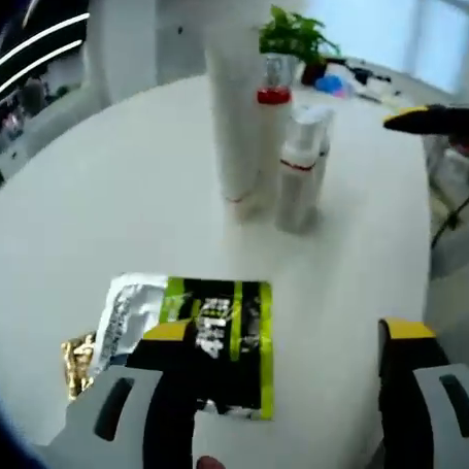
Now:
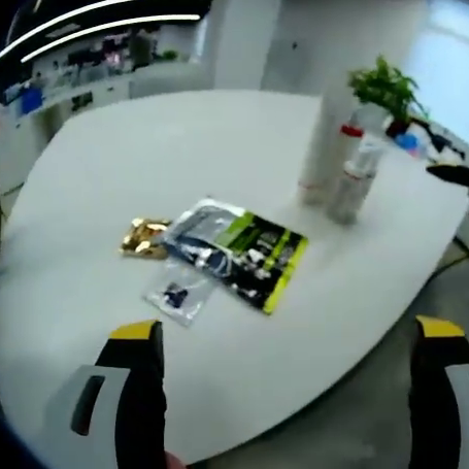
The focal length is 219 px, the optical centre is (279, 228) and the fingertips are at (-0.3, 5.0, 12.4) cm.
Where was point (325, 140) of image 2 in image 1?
[236, 123]
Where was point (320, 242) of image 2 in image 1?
[285, 274]
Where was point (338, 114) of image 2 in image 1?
[247, 75]
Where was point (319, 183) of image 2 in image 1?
[251, 189]
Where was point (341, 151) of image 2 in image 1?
[269, 128]
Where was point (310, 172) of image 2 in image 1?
[234, 178]
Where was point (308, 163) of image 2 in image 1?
[226, 166]
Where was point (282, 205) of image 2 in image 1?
[216, 240]
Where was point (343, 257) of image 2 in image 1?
[322, 281]
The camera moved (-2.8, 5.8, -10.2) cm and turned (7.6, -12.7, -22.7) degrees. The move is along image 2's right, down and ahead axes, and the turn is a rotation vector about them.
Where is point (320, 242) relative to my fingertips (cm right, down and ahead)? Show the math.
Same point in image 1: (285, 274)
Lens distortion: small
Corrected for the turn = (285, 274) rotated by (-7.6, 12.7, 22.7) degrees = (309, 315)
Shift in y = 315 - 242 = 73 px
Pixels from centre = 315 - 228 = 87 px
Depth = (focal length * move down - pixels from centre * move ahead) / shift = (219 * 5.8 - 87 * (-10.2)) / 73 = (1270.2 - (-887.4)) / 73 = 2157.6 / 73 = 29.6 cm
Right of the camera = (x - centre x) * depth / focal length = (320 - 279) * 29.6 / 219 = 5.5 cm
Down from the camera = (y - centre y) * depth / focal length = (242 - 228) * 29.6 / 219 = 1.9 cm
Offset = (right, down, depth) - fingertips = (5.5, 1.9, 29.6) - (-0.3, 5.0, 12.4) = (5.8, -3.1, 17.2) cm
Would closing now pinch that exact spot? no
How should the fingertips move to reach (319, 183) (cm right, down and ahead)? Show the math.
Same point in image 1: (251, 189)
Lens distortion: small
Corrected for the turn = (251, 189) rotated by (-7.6, 12.7, 22.7) degrees = (310, 220)
Shift in y = 220 - 183 = 37 px
Pixels from centre = 220 - 228 = -8 px
Depth = (focal length * move down - pixels from centre * move ahead) / shift = (219 * 5.8 - (-8) * (-10.2)) / 37 = (1270.2 - 81.6) / 37 = 1188.6 / 37 = 32.1 cm
Right of the camera = (x - centre x) * depth / focal length = (319 - 279) * 32.1 / 219 = 5.9 cm
Down from the camera = (y - centre y) * depth / focal length = (183 - 228) * 32.1 / 219 = -6.6 cm
Offset = (right, down, depth) - fingertips = (5.9, -6.6, 32.1) - (-0.3, 5.0, 12.4) = (6.2, -11.6, 19.7) cm
Would closing now pinch that exact spot? no
